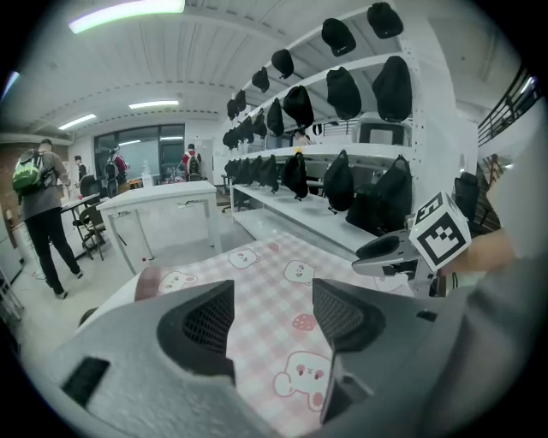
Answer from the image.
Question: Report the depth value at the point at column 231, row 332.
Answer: Approximately 168 millimeters.

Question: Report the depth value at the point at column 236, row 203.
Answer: Approximately 2414 millimeters.

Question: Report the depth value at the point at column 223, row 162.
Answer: Approximately 3757 millimeters.

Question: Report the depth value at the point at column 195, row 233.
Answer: Approximately 1686 millimeters.

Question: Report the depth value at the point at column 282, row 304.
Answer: Approximately 226 millimeters.

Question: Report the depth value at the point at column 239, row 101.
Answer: Approximately 1083 millimeters.

